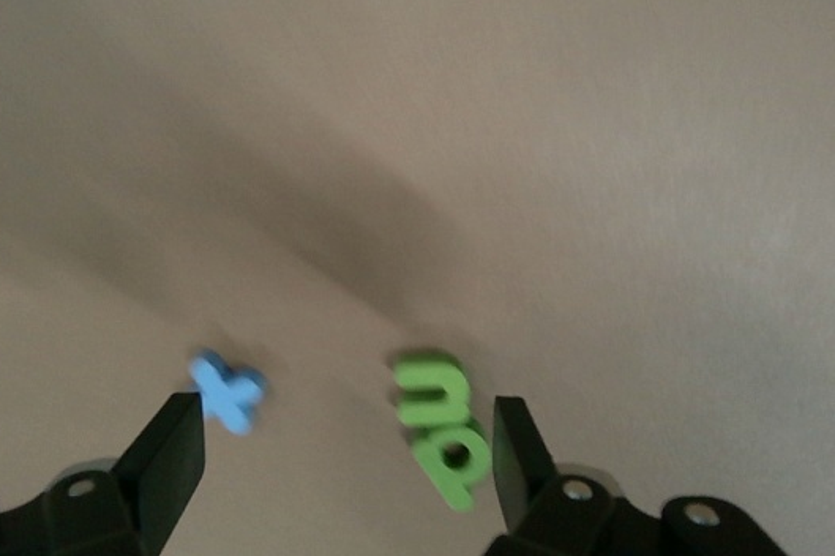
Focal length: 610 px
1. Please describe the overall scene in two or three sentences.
A few colourful letter-shaped pieces, one blue and the others green, lie on a plain beige-grey surface. Two black gripper fingers extend into the view from the lower corners. Soft, dark shadows stretch across the surface.
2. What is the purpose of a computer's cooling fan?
A cooling fan moves air through the computer to carry heat away from its components.
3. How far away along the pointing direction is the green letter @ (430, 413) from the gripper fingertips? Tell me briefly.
Close to 44 mm.
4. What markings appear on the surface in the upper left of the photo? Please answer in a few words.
Soft, blurred dark shadows
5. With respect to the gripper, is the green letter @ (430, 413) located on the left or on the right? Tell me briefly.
It's right for the green letter @ (430, 413).
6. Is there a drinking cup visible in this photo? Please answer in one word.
No
